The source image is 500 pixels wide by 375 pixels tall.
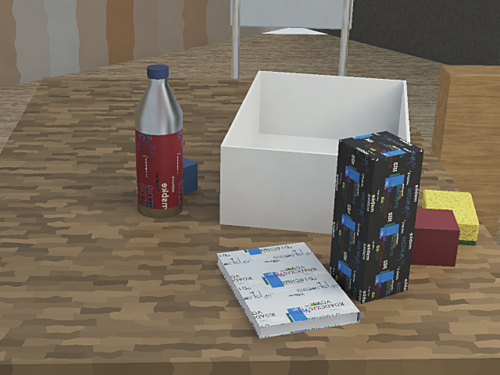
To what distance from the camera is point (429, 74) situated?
16.121 ft

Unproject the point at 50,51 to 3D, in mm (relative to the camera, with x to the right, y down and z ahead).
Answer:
(-1086, -738, 4615)

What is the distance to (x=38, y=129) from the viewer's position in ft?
5.101

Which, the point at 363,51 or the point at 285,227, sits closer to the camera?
the point at 285,227

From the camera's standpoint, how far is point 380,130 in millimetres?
1520

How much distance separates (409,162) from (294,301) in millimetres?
211

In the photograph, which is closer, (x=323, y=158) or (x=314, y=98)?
(x=323, y=158)

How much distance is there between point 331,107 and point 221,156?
15.76 inches

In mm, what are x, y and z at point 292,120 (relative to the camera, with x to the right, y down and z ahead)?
(77, -121, 1537)

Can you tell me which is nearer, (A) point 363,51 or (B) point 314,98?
(B) point 314,98

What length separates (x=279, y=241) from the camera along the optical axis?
3.848 ft

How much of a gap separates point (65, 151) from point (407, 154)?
69.7 cm

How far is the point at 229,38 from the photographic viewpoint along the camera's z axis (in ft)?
18.120

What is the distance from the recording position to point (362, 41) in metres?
5.544

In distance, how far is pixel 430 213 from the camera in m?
1.143

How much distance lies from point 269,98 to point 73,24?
337.6 centimetres

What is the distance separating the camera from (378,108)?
1504mm
